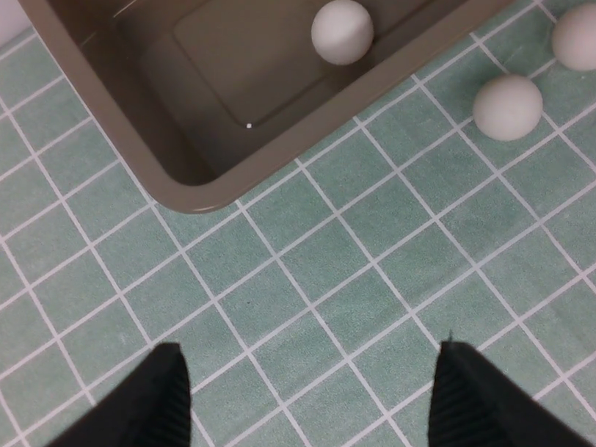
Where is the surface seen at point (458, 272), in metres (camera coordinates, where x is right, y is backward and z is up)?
(0.098, -0.404, -0.030)

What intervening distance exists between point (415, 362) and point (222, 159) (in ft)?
0.59

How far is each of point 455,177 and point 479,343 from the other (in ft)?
0.34

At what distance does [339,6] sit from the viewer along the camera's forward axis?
1.382ft

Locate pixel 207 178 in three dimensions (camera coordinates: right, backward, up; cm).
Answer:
(-5.9, -42.9, 2.9)

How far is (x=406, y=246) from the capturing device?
41.2 cm

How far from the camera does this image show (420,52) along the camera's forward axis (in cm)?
33.8

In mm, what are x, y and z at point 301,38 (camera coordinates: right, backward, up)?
(2, -458, 128)

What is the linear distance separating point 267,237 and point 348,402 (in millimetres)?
113

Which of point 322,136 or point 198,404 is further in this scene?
point 198,404

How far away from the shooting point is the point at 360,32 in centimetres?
42.4

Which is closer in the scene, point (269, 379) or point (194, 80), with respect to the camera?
point (269, 379)

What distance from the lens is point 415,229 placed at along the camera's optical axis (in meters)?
0.41

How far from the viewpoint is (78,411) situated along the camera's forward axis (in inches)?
16.07

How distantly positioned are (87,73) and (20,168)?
0.13 m

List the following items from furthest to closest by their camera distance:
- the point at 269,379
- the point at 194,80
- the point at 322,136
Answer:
the point at 194,80 > the point at 269,379 > the point at 322,136

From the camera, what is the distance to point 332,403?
0.39 m

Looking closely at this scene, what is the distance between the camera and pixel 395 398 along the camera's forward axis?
1.278 feet

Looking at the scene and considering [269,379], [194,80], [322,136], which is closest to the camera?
[322,136]

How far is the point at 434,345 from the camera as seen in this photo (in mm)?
395

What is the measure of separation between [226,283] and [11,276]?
144mm

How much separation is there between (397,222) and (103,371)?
20.6 cm

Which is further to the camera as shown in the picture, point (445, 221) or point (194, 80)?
point (194, 80)
